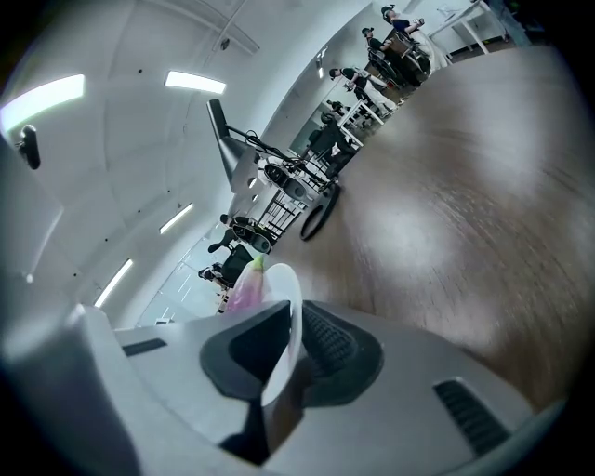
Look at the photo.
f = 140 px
Query: Looking at this photo, what's the depth of the surface at (326, 244) in centimeters?
Result: around 30.6 centimetres
Query: Can you tell if the surface at (373, 282) is more than 11 centimetres away from the camera? Answer yes or no.
Result: yes
Query: Between the surface at (407, 188) and the surface at (419, 253), which is nearer the lens?
Result: the surface at (419, 253)
Query: camera distance: the surface at (340, 199) less than the surface at (173, 309)? Answer yes or no.
Result: yes
